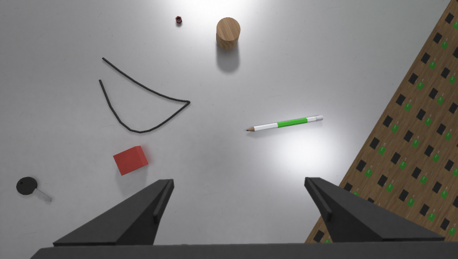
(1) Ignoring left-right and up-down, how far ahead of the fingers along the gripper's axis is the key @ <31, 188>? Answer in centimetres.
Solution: 15.9 cm in the pointing direction.
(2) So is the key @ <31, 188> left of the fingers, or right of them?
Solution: For the key @ <31, 188>, it's left.
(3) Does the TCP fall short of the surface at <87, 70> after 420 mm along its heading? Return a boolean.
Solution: false
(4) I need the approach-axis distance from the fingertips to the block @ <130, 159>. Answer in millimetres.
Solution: Close to 169 mm.
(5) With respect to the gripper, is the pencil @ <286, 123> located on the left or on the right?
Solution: Right, I think.
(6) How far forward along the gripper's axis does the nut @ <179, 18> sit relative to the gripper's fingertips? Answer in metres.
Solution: About 0.279 m.
